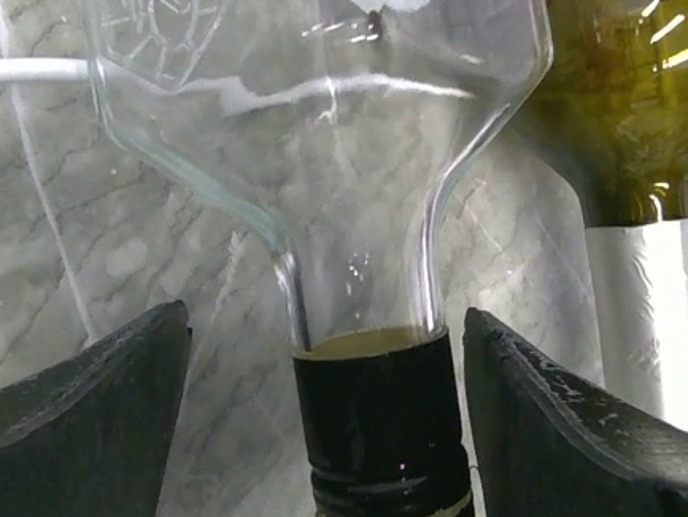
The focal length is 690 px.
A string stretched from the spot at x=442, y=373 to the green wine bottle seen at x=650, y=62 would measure 8.7 centimetres.
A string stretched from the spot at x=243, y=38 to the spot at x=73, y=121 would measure 6.4 centimetres.
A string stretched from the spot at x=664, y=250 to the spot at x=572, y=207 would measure 6.3 centimetres.
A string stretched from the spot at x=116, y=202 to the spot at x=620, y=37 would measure 11.7 centimetres.
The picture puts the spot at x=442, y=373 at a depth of 11.9 centimetres.
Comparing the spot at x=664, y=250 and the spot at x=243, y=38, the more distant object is the spot at x=664, y=250.
